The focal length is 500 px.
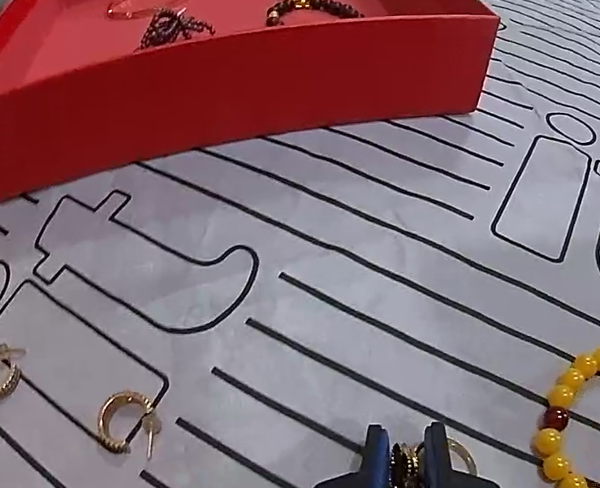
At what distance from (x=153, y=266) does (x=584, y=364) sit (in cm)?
14.4

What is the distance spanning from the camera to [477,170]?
19.2 centimetres

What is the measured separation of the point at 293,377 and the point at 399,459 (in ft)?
0.124

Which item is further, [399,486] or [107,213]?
[107,213]

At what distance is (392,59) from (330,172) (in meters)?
0.052

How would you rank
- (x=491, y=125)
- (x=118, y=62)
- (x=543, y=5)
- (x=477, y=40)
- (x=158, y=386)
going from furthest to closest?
(x=543, y=5) → (x=491, y=125) → (x=477, y=40) → (x=118, y=62) → (x=158, y=386)

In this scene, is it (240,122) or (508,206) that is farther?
(240,122)

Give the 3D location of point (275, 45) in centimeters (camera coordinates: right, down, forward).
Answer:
(-1.1, -7.3, 17.5)

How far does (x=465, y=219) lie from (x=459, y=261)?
2.0 cm

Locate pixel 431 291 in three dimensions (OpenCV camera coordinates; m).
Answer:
(0.042, 0.015, 0.155)

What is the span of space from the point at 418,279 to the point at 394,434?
0.053 metres

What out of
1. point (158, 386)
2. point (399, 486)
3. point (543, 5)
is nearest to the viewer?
point (399, 486)

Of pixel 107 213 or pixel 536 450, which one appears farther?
pixel 107 213

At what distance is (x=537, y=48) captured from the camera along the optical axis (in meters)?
0.271

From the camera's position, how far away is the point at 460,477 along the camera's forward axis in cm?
8.8

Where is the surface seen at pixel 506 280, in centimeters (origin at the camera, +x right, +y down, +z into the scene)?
(6.8, 1.1, 15.6)

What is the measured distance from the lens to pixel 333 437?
12.6 cm

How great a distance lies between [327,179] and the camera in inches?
7.45

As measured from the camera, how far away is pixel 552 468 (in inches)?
4.41

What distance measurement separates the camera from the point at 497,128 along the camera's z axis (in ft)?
0.700

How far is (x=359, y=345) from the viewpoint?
14.4cm

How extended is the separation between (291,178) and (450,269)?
70 millimetres

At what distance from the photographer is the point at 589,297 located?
5.92 inches
